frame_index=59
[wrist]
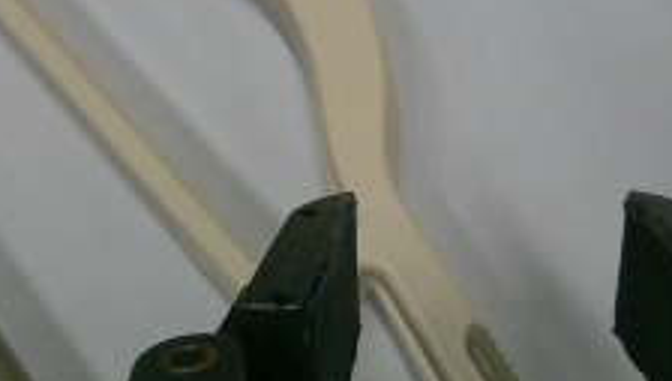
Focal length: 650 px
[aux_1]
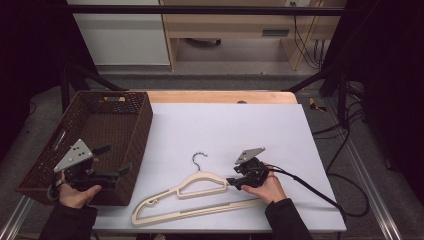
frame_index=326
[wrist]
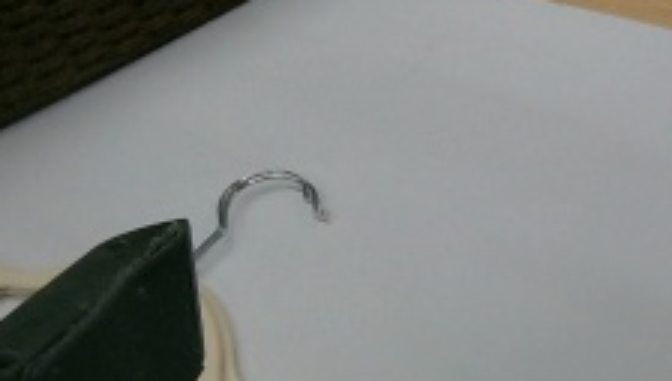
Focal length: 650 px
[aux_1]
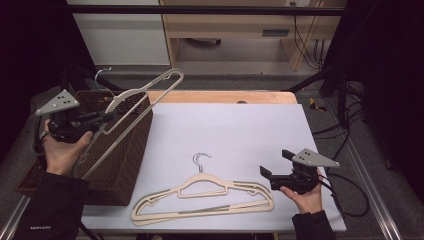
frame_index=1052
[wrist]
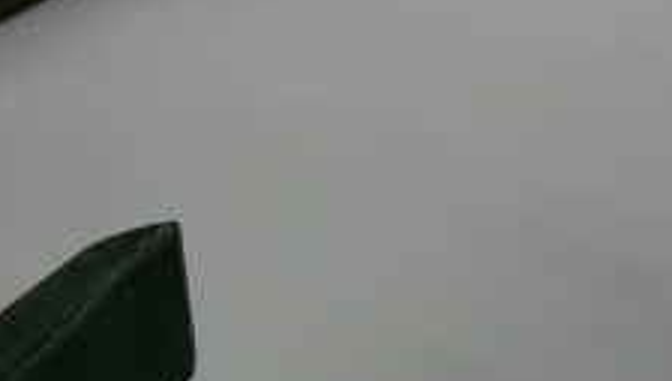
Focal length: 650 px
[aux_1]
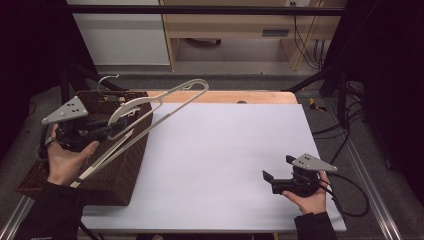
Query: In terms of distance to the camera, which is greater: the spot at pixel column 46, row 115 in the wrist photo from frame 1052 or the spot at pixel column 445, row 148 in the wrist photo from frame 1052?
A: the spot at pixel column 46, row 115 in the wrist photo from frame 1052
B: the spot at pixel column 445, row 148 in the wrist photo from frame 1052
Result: A: the spot at pixel column 46, row 115 in the wrist photo from frame 1052
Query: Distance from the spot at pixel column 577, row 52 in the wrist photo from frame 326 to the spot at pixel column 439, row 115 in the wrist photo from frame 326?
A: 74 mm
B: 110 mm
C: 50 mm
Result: B: 110 mm
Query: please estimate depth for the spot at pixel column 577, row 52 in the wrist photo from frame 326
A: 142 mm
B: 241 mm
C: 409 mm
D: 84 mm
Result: C: 409 mm
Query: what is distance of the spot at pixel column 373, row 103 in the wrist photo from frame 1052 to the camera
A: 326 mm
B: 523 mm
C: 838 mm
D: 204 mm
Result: A: 326 mm
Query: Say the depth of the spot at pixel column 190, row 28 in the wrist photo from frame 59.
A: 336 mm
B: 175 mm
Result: B: 175 mm
